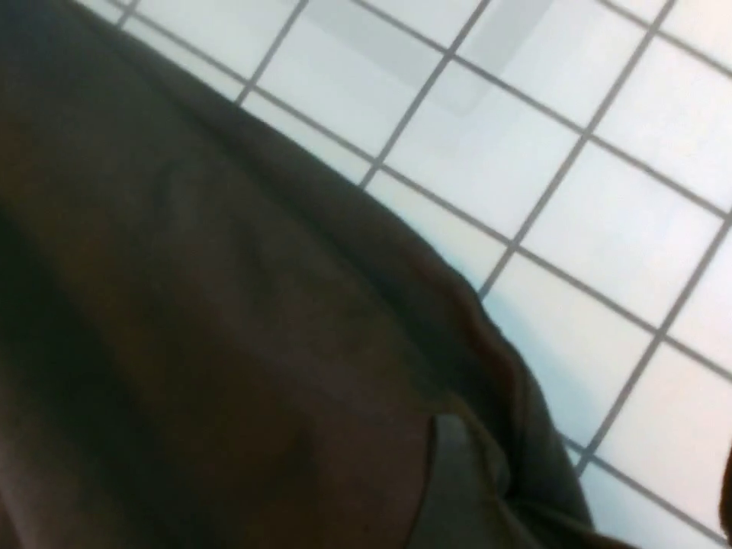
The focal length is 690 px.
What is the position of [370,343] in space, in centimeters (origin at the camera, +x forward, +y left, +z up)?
(18.6, -0.1, -1.9)

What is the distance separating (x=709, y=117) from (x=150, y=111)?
0.524ft

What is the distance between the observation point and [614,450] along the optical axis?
0.617 feet

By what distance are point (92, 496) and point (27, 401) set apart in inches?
1.22

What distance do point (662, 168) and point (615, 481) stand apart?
3.44 inches

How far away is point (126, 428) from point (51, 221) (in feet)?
0.207

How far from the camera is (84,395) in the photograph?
0.188 meters

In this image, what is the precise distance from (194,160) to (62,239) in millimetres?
44

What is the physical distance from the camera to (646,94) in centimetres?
20.1

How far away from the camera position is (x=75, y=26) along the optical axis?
0.208 meters

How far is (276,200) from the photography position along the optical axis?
0.642 feet

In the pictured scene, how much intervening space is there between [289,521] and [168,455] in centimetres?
3.8

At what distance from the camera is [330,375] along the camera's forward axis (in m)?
0.187

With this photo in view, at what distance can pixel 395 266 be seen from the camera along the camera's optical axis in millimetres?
192

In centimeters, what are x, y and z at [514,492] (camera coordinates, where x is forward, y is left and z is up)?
(17.8, -3.8, -5.6)

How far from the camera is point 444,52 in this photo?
0.205m

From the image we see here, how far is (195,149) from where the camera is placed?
0.199 meters

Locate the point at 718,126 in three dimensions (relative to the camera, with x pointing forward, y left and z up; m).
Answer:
(0.199, -0.099, 0.042)
